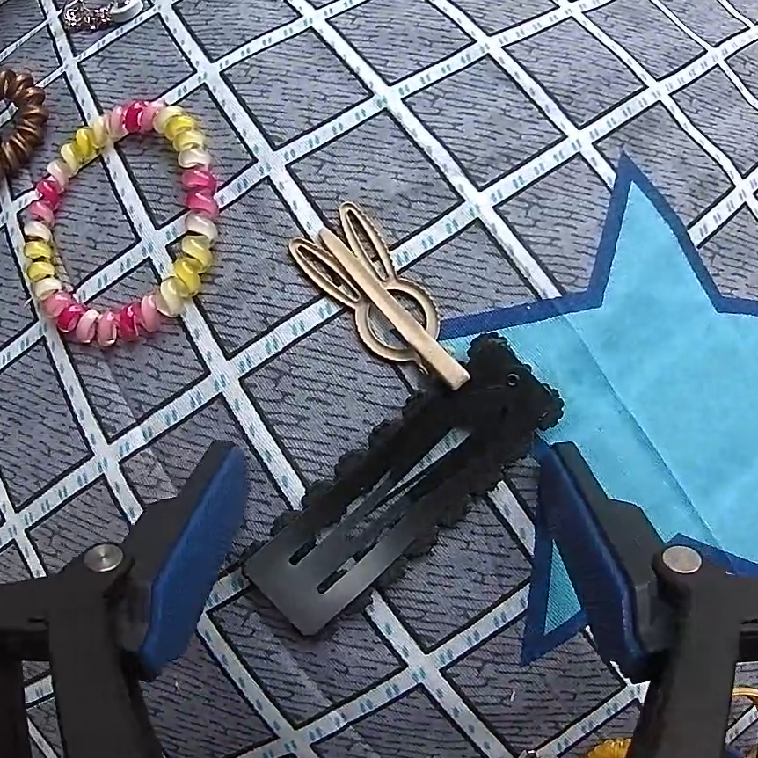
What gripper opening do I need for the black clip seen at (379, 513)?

0.024 m

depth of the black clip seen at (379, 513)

0.117 m

